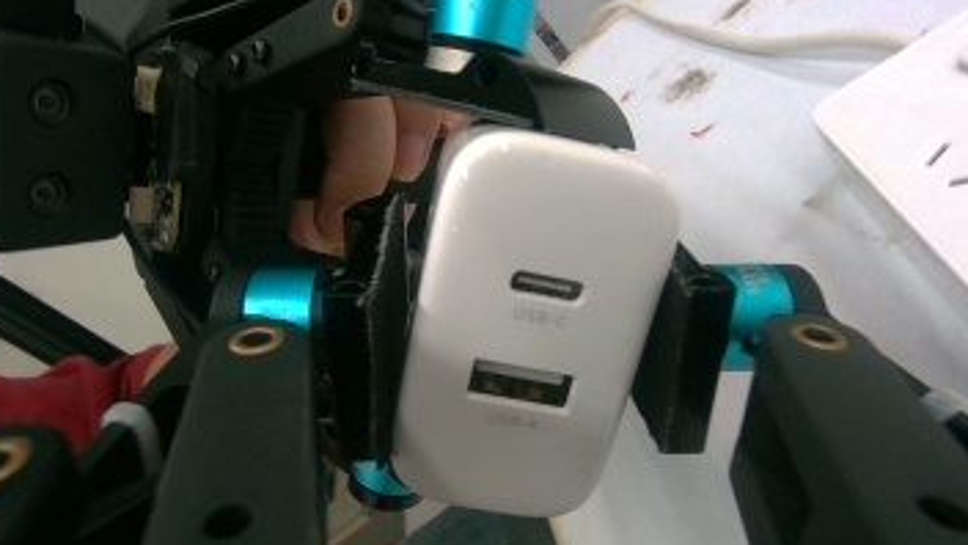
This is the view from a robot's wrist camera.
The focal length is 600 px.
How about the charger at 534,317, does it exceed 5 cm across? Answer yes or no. No.
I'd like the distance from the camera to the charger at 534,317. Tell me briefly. Close to 8.7 cm.
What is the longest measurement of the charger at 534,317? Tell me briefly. around 5.8 cm
